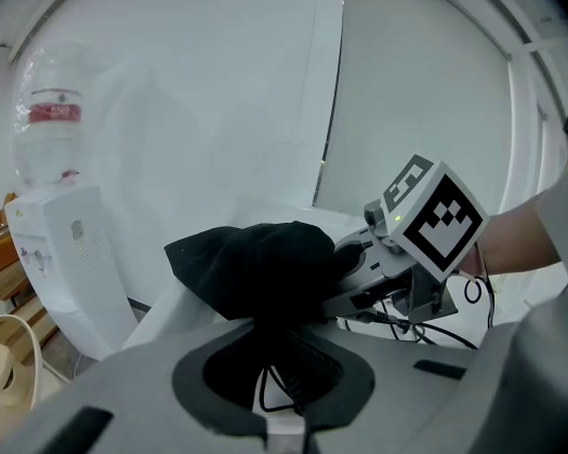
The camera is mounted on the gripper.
Which of these two is further from the camera: point (203, 316), point (300, 169)? -> point (300, 169)
delta depth point (282, 130) vs point (377, 219)? Measure in inches. Digits only. -> 11.7
Which sits in front relative to the camera, point (386, 290) or point (234, 143)? -> point (386, 290)
What's the range from the camera to point (360, 262)? Measure in inches. Digits only. -> 6.2
How far is point (300, 169) away from point (377, 219)? Measure in inches. Digits only. -> 15.0
